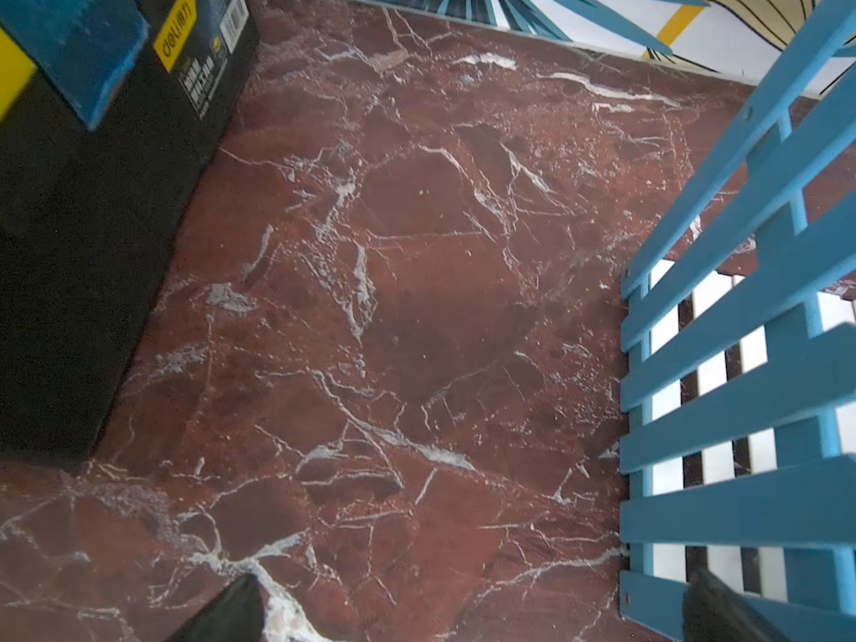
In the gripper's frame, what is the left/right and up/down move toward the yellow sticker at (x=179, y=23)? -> left by 173 millimetres / up by 134 millimetres
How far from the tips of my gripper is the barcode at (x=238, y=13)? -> 389 millimetres
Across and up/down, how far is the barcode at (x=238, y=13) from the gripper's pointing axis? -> left by 169 millimetres / up by 151 millimetres
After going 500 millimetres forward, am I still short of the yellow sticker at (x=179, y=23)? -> no
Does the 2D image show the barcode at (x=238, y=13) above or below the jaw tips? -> above
